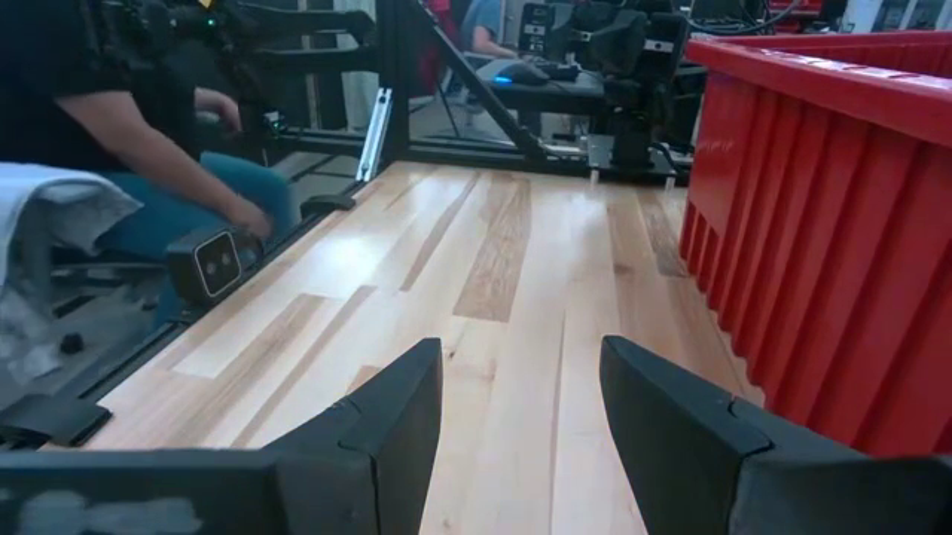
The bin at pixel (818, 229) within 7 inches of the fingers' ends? No.
